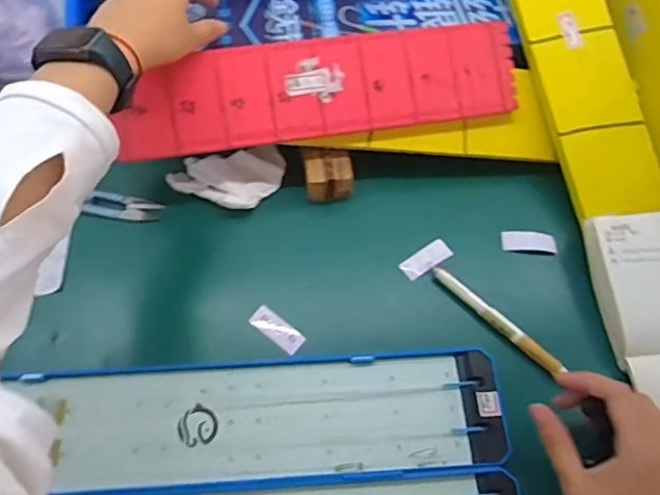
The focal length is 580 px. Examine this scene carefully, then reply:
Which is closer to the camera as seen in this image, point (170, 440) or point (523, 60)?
point (170, 440)

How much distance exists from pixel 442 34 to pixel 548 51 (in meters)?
0.100

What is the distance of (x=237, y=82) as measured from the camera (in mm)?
481

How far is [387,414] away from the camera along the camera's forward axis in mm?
438

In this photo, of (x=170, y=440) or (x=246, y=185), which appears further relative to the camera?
(x=246, y=185)

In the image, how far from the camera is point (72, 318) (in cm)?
47.7

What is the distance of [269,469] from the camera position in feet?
1.368

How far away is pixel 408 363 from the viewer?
454 mm

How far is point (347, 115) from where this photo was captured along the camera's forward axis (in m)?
0.498

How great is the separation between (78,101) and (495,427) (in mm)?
357

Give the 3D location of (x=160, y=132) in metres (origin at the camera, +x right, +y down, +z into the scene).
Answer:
(-0.138, -0.093, 0.473)

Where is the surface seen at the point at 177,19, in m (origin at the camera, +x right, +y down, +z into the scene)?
(-0.113, -0.169, 0.429)

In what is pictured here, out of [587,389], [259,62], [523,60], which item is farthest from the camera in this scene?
[523,60]

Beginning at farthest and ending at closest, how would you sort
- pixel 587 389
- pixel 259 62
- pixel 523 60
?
pixel 523 60 → pixel 259 62 → pixel 587 389

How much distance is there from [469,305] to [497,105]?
0.180 m

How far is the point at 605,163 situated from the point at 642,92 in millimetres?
93

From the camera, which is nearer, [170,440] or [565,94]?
[170,440]

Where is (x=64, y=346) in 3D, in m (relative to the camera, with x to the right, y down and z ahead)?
(-0.213, 0.080, 0.468)

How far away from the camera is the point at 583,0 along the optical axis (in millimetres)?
533

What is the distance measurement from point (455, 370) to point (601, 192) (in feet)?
0.705

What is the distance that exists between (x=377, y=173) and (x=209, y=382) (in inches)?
9.60

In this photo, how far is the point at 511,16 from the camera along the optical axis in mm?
549

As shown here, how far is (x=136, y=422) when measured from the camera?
0.431m
